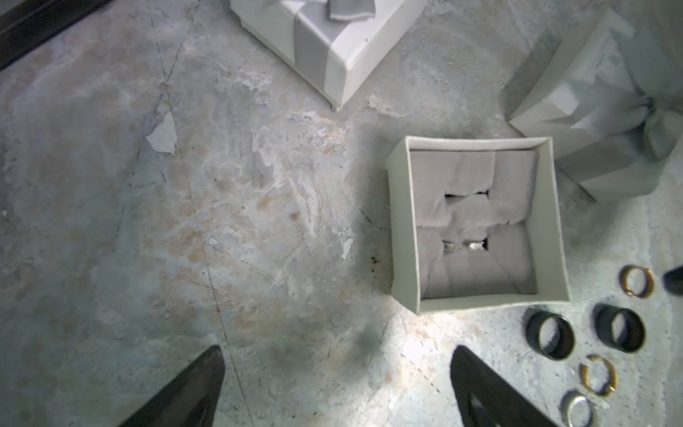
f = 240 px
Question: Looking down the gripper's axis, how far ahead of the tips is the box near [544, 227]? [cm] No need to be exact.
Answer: The box near [544, 227]: 4 centimetres.

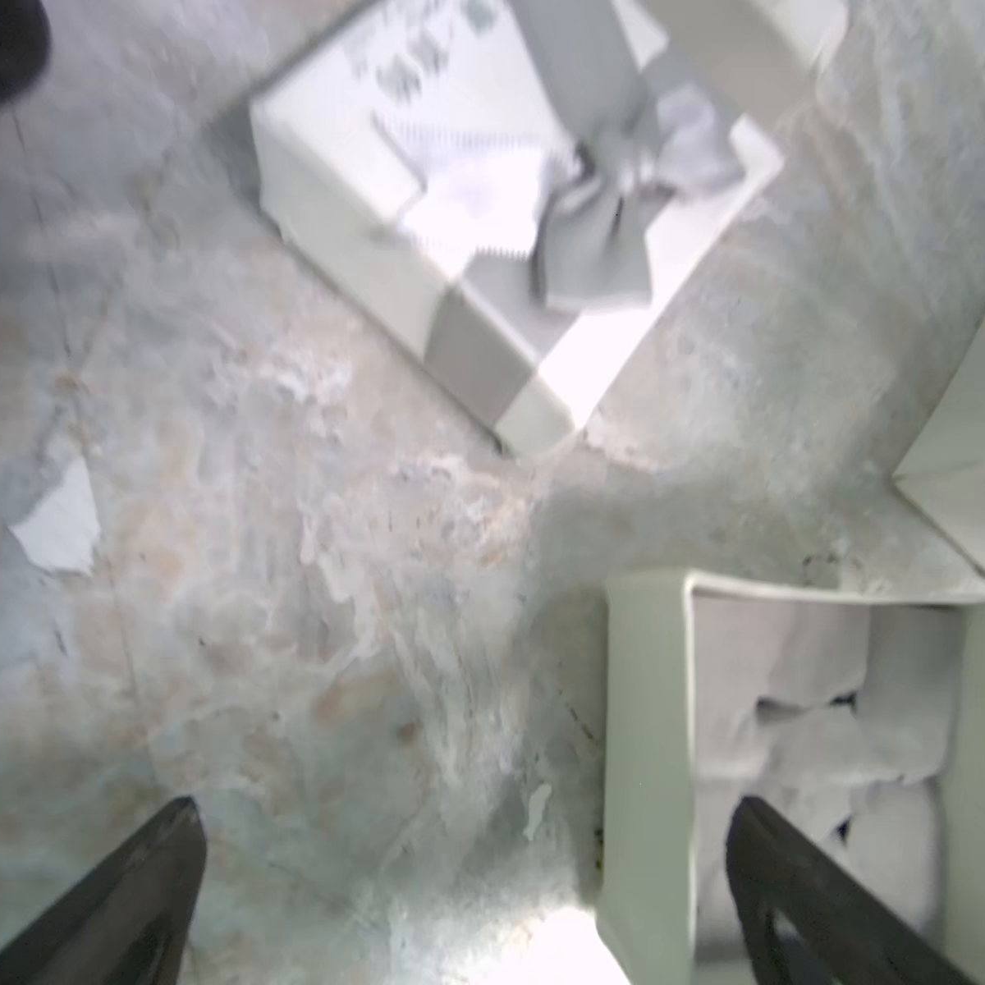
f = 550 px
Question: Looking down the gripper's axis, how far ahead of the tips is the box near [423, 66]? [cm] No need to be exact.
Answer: The box near [423, 66]: 5 centimetres.

